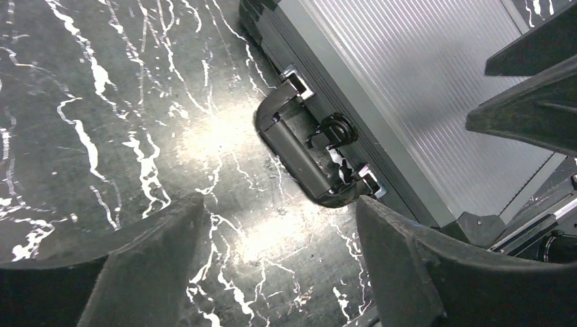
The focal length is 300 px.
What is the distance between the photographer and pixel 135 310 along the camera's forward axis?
85 mm

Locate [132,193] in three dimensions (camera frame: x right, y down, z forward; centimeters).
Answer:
(-14.6, 2.6, 28.2)

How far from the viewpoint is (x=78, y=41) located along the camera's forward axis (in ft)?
0.911

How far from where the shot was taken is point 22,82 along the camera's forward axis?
26.5cm

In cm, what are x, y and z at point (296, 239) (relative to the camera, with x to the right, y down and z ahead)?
(1.4, 7.9, 31.9)

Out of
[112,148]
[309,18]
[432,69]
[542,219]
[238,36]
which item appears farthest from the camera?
[542,219]

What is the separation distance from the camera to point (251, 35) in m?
0.307

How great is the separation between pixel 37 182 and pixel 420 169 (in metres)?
0.339

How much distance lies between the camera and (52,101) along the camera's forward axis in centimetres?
27.0

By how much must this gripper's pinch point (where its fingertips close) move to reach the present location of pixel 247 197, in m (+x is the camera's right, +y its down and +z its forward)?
(-0.035, 0.015, 0.160)

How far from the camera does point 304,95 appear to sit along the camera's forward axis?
0.912 ft

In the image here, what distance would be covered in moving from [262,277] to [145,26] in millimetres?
284

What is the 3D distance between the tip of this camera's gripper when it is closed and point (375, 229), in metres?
0.050

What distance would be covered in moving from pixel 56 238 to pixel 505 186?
1.361 ft

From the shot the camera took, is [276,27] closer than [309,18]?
No

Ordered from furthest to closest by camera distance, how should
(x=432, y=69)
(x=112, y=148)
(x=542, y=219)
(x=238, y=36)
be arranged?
(x=542, y=219)
(x=238, y=36)
(x=112, y=148)
(x=432, y=69)

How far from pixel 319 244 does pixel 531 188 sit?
21.2 centimetres

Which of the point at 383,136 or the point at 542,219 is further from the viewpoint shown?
the point at 542,219

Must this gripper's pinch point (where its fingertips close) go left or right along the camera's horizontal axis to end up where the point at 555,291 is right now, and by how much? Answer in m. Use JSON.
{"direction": "right", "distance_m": 0.045}

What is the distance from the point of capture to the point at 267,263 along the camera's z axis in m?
0.310

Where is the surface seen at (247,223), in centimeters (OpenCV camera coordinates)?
(-3.7, 6.0, 30.7)

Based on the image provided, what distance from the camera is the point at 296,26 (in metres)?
0.236

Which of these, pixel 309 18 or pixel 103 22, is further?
pixel 103 22

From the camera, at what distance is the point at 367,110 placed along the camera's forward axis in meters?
0.243

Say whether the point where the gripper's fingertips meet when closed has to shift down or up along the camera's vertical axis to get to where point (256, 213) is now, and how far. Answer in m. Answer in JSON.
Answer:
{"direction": "down", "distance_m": 0.032}

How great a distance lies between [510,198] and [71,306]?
0.331m

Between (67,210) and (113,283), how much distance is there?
249mm
